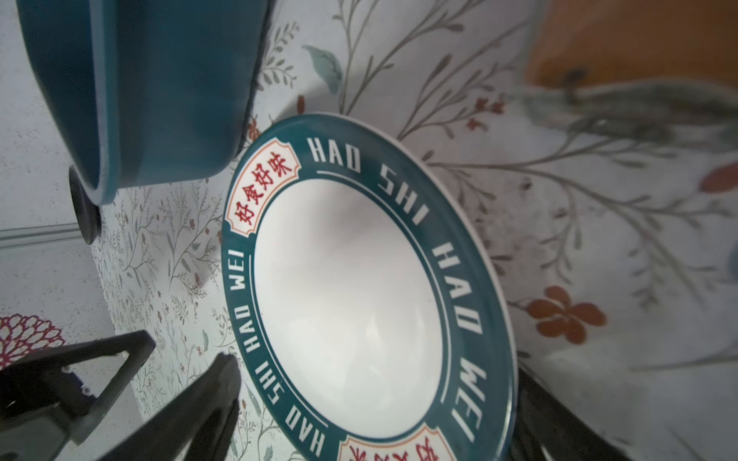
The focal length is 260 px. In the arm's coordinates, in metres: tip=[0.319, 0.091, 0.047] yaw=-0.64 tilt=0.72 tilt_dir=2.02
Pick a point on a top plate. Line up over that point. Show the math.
Top plate: pixel (370, 320)
Going straight down, the gripper lands at: (399, 337)
Error right in the image ≈ -0.016 m
Error up in the image ≈ 0.002 m
Image right, in the arm's axes = (cos(yaw), sin(yaw)) = (cos(-0.64), sin(-0.64)) = (0.802, -0.597)
Image up, in the arm's axes = (-sin(yaw), cos(yaw)) = (0.597, 0.802)
Move = error right · image right + error up · image up = -0.016 · (0.802, -0.597) + 0.002 · (0.597, 0.802) = (-0.012, 0.011) m
Goal = tip + move = (0.319, 0.091) + (-0.012, 0.011) = (0.307, 0.102) m
Distance to move = √((-0.012)² + 0.011²) = 0.016 m
Already lined up (within 0.02 m)? 0.016 < 0.02, so yes
